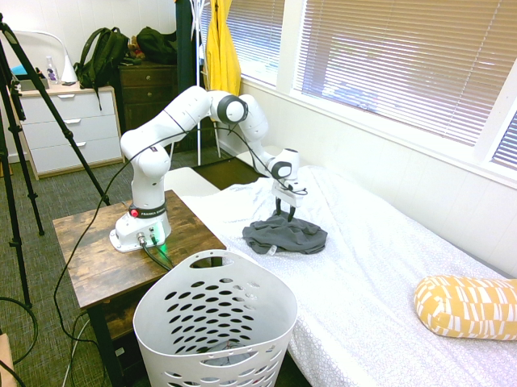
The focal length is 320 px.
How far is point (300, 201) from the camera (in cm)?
145.6
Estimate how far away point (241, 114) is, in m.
1.095
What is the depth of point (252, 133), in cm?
123.0
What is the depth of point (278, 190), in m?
1.552
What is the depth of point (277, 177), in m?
1.386
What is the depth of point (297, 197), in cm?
144.0
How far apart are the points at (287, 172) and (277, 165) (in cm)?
5.9
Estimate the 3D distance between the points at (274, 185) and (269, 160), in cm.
20.6
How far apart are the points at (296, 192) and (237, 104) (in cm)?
53.1
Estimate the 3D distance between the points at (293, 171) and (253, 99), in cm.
40.6
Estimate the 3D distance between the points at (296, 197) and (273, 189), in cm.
17.8
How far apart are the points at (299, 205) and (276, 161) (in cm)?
23.4
